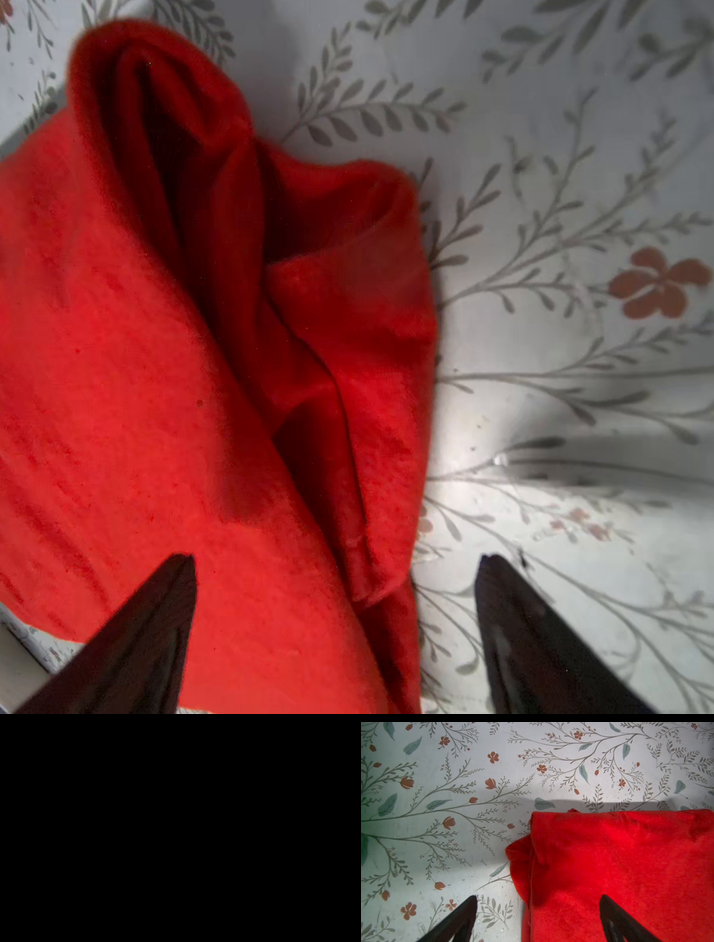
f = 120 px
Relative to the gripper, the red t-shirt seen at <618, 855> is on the right.
